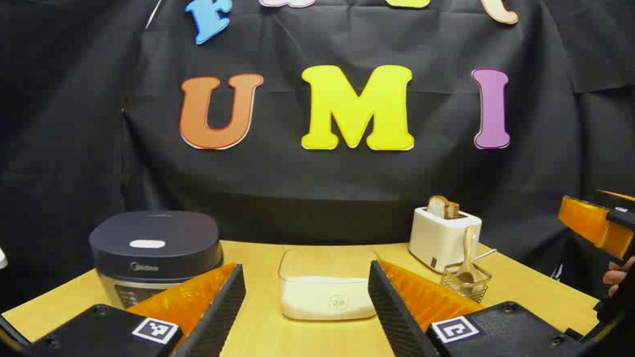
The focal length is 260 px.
### which is deeper the point at (172, 76) or the point at (447, 98)
the point at (172, 76)

### Distance between the point at (166, 109) and the point at (457, 254) please
(Unit: inches)
~39.0 inches

### In this image, which is closer: the point at (194, 49) or the point at (457, 254)?
the point at (457, 254)

### distance from camera to the point at (326, 93) in inches?
~27.3 inches

### camera to the point at (166, 109) distance pls
(Unit: inches)
~29.4 inches

